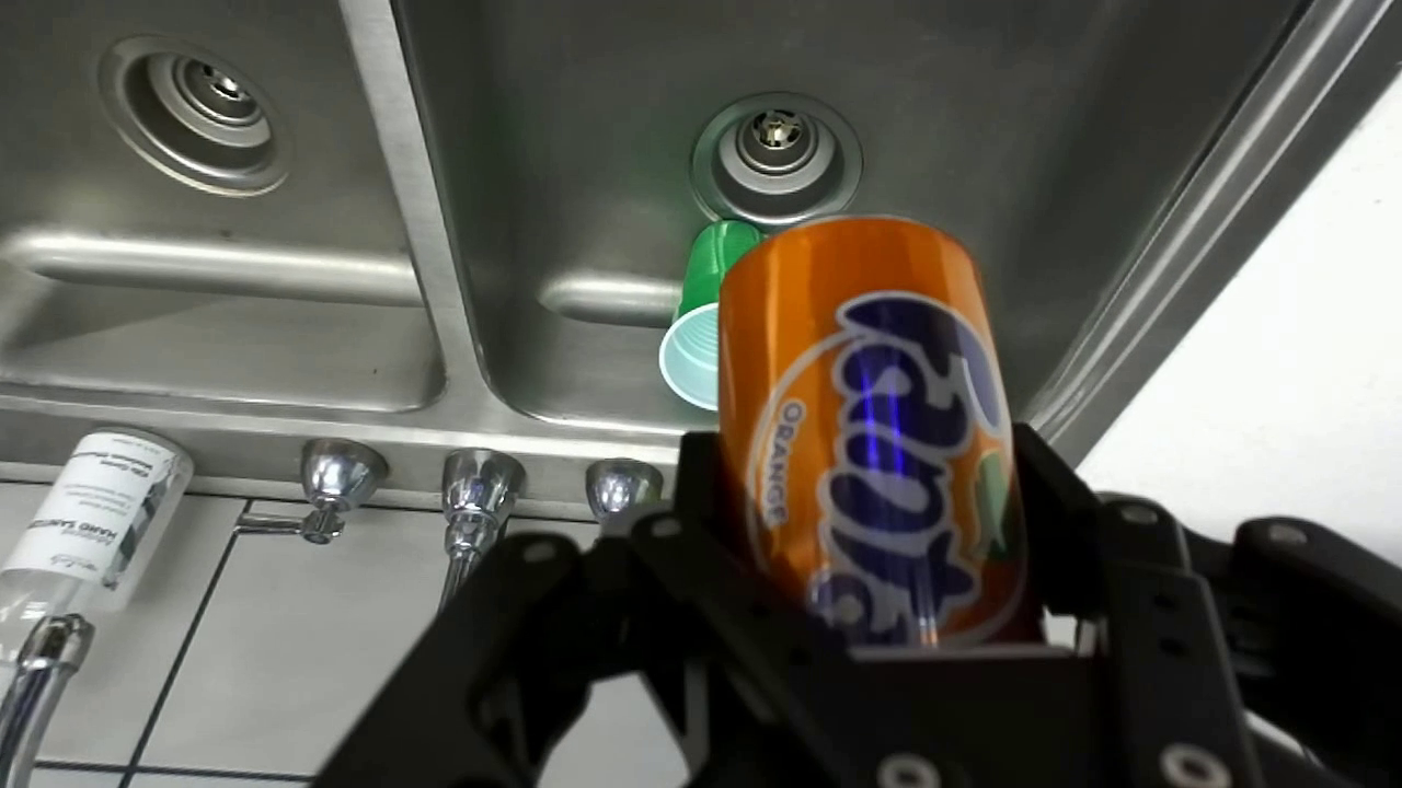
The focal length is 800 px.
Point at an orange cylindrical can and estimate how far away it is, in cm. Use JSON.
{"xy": [863, 403], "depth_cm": 13.2}
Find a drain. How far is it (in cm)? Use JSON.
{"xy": [197, 118], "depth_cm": 55.5}
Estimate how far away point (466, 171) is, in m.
0.426
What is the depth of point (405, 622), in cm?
59.6
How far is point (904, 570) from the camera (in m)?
0.122
